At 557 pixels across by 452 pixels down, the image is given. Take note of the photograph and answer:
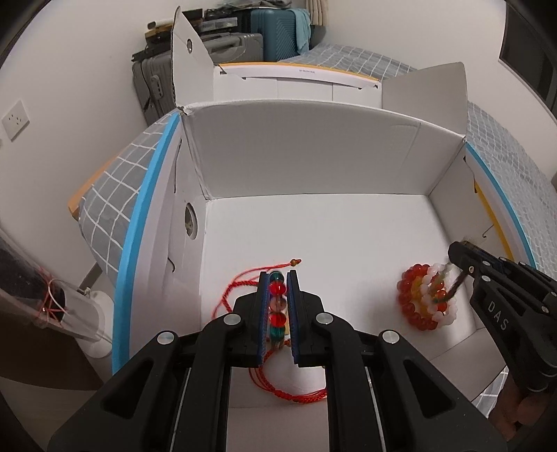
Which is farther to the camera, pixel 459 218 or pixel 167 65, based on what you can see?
pixel 167 65

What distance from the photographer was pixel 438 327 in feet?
0.546

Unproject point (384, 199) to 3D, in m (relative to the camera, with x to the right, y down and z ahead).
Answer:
(0.145, -0.039, 0.262)

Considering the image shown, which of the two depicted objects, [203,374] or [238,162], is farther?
[238,162]

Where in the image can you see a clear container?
(45,303)

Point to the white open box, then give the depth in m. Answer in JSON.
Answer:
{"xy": [313, 146], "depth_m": 0.197}

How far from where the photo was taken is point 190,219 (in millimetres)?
186

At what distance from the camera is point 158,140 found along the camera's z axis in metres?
0.289

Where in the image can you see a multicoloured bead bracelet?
(277, 303)

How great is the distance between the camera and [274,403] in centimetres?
13.9

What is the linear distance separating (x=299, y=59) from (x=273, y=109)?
2.539 feet

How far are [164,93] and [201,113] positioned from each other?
512 millimetres

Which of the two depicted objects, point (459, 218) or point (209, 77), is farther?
point (209, 77)

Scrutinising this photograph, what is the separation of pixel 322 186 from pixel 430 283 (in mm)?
165

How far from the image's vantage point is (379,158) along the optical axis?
21.3 centimetres

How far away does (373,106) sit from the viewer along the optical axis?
0.363 m

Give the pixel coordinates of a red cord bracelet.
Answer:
(240, 283)

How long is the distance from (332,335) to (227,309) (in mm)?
137

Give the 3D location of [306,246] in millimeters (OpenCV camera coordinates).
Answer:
(30, 18, 220)

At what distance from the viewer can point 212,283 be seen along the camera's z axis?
0.635ft

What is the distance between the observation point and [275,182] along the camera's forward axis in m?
0.234
